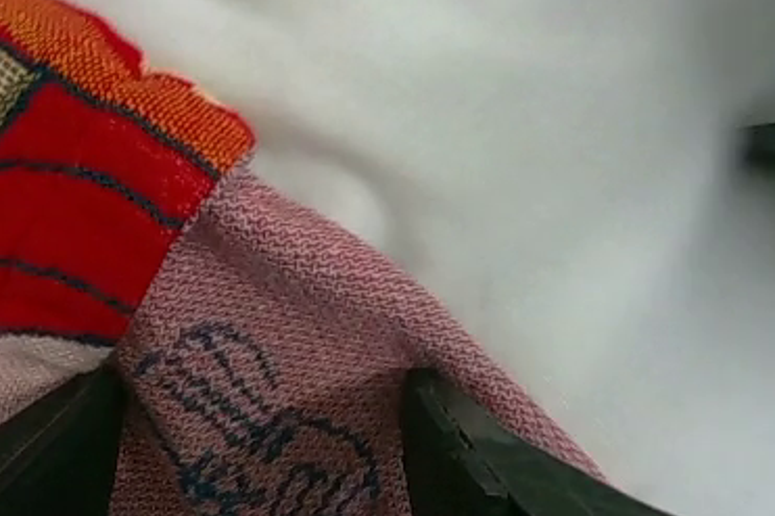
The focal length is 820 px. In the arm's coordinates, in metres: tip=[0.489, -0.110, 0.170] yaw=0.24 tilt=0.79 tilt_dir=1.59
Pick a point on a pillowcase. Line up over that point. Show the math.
Pillowcase: at (243, 473)
Spot straight below the gripper: (257, 385)
Error right in the picture ≈ -0.004 m
Error up in the picture ≈ -0.013 m
Picture right, in the arm's axes = (cos(yaw), sin(yaw)) = (cos(0.24), sin(0.24)) = (0.971, 0.238)
Picture up, in the arm's axes = (-sin(yaw), cos(yaw)) = (-0.238, 0.971)
Move = error right · picture right + error up · picture up = -0.004 · (0.971, 0.238) + (-0.013) · (-0.238, 0.971) = (-0.001, -0.014) m
Goal = tip + move = (0.489, -0.110) + (-0.001, -0.014) = (0.488, -0.124) m
Distance to move = √((-0.001)² + (-0.014)²) = 0.014 m
Lined up to begin with (within 0.02 m)? 0.014 < 0.02, so yes
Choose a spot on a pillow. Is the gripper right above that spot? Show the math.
Pillow: at (556, 97)
Spot straight below the gripper: (257, 385)
Error right in the picture ≈ 0.070 m
Error up in the picture ≈ 0.055 m
Picture right, in the arm's axes = (cos(yaw), sin(yaw)) = (cos(0.24), sin(0.24)) = (0.971, 0.238)
Picture up, in the arm's axes = (-sin(yaw), cos(yaw)) = (-0.238, 0.971)
Move = error right · picture right + error up · picture up = 0.070 · (0.971, 0.238) + 0.055 · (-0.238, 0.971) = (0.055, 0.070) m
Goal = tip + move = (0.489, -0.110) + (0.055, 0.070) = (0.544, -0.040) m
Distance to move = √(0.055² + 0.070²) = 0.089 m
Lined up (within 0.02 m)? 0.089 ≥ 0.02, so no
